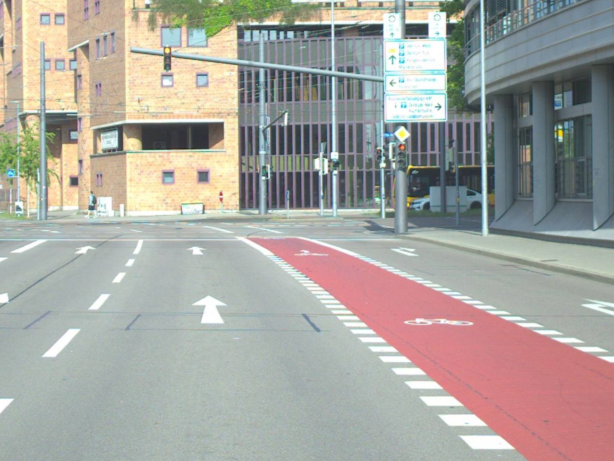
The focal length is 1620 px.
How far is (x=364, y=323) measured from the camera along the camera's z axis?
1898 cm

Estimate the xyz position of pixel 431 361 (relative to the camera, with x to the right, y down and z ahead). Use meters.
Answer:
(1.13, 1.19, 14.77)

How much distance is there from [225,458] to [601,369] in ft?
19.1

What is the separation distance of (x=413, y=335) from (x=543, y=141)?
108 ft

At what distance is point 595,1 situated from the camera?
126ft

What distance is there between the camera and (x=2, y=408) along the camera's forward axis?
1101 centimetres

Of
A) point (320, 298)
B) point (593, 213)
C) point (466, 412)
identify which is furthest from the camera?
point (593, 213)

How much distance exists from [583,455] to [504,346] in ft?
22.5

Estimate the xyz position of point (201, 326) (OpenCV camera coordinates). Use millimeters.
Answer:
(-1184, 1073, 18163)

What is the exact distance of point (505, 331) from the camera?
1821 centimetres

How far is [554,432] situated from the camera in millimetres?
10458

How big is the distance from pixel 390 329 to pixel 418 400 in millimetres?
6312

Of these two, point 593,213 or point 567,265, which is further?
point 593,213

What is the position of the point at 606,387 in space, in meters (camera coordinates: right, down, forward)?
(2.37, 1.23, 12.90)

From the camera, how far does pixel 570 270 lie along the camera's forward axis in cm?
3166

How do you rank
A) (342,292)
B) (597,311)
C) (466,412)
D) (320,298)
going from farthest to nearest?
(342,292), (320,298), (597,311), (466,412)

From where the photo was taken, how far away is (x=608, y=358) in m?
15.1

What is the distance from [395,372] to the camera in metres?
13.7

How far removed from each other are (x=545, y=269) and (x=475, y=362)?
58.6 ft

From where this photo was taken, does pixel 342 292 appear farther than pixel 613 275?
No

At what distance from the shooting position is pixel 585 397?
40.2ft

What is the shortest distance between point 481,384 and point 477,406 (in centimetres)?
145
